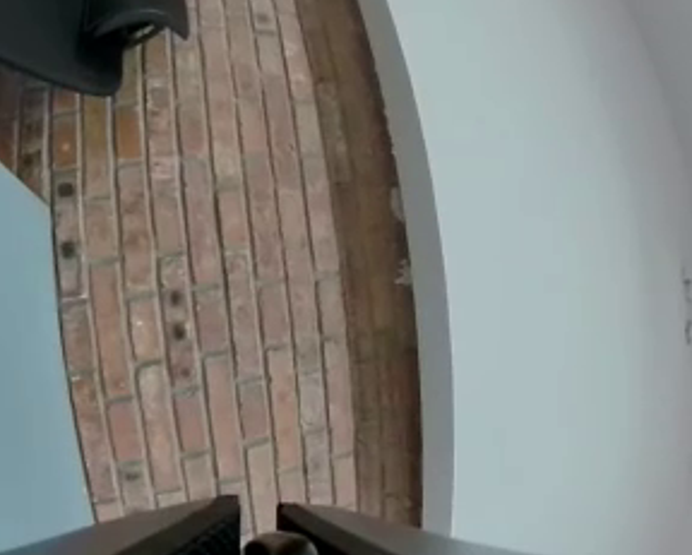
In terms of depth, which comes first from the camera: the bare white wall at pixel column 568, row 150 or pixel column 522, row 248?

Pixel column 522, row 248.

